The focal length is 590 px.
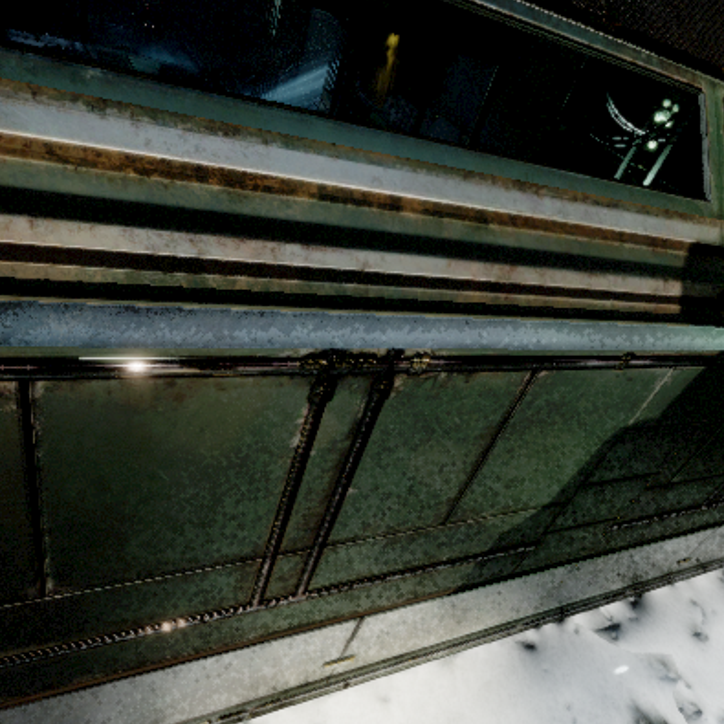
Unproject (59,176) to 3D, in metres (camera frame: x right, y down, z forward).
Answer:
(-0.83, -0.49, 1.71)

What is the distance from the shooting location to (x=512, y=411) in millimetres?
2469

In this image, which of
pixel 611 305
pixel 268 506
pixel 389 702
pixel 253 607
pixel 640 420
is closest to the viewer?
pixel 268 506

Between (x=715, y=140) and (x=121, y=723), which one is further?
(x=715, y=140)

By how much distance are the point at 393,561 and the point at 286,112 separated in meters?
2.05

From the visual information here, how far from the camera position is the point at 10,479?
64.6 inches

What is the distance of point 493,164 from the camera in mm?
2528

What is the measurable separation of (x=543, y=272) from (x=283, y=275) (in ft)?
3.96

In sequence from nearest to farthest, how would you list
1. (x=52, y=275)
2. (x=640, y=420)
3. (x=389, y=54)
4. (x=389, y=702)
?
(x=52, y=275) → (x=640, y=420) → (x=389, y=702) → (x=389, y=54)

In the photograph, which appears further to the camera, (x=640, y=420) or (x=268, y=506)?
(x=640, y=420)

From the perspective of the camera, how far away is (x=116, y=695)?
2.62m

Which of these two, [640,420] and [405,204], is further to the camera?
[640,420]

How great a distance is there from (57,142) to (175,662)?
2.24 m

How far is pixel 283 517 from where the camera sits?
89.7 inches

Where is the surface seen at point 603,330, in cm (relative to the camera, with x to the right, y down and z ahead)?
(107, -12, 262)

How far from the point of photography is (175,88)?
1911mm

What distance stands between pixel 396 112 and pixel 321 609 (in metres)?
11.8

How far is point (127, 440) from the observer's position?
1.73 m

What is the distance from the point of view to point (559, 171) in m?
2.72

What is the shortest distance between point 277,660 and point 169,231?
2.41 meters

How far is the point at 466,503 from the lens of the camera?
2817 mm

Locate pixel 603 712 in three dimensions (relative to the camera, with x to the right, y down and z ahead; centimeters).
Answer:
(191, 277, 427)

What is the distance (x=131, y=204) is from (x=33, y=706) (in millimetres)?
2187
